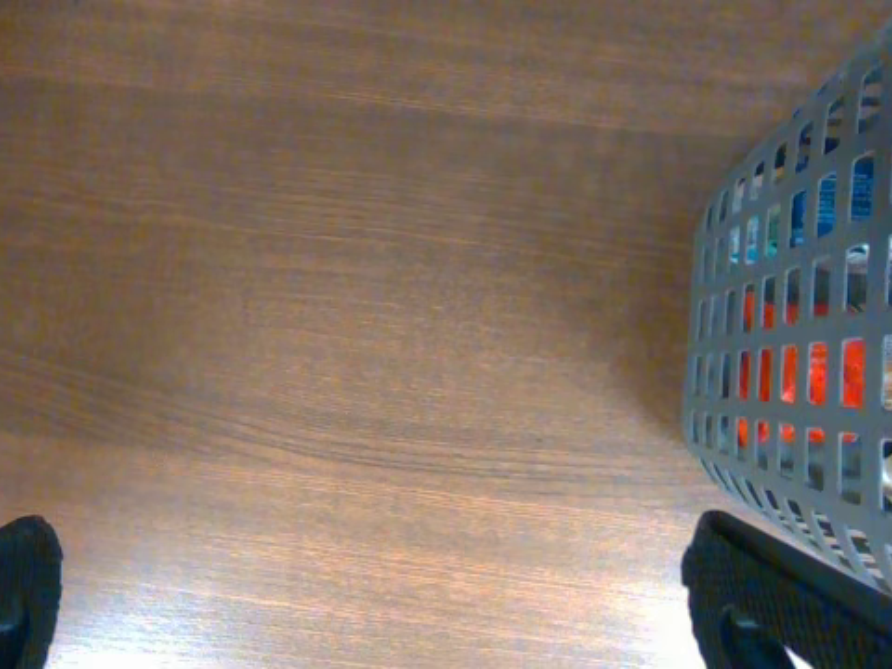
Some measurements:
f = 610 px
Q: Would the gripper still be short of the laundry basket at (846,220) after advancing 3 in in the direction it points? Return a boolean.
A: true
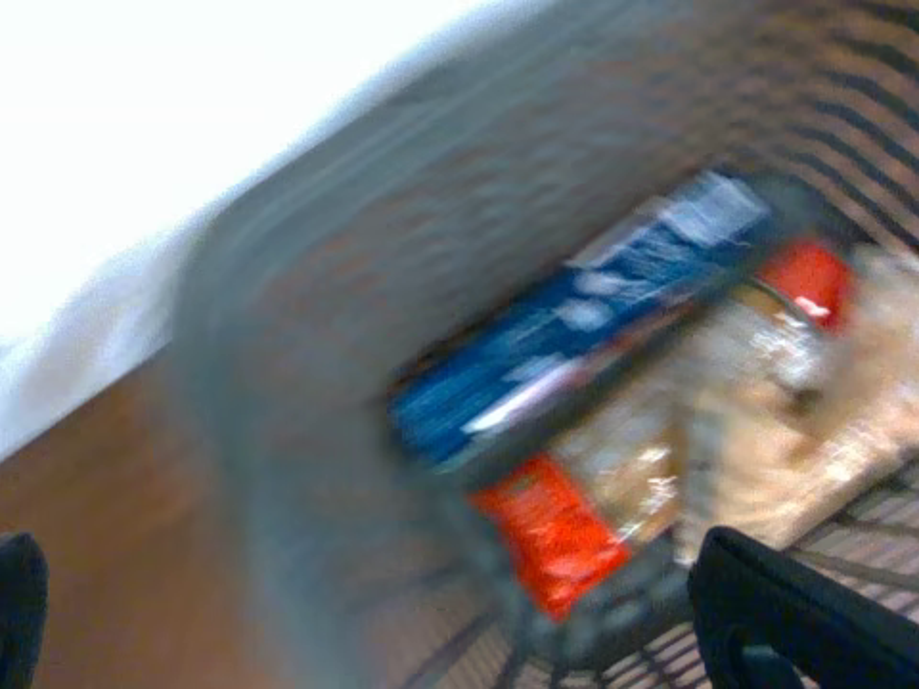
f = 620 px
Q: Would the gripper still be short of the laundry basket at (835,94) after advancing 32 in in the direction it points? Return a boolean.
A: false
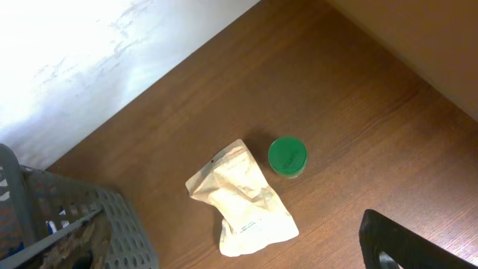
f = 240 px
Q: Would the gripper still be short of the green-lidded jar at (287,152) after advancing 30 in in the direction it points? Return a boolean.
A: false
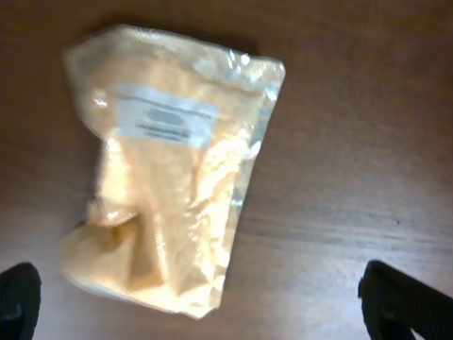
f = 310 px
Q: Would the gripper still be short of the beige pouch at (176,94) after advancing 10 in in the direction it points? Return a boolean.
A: false
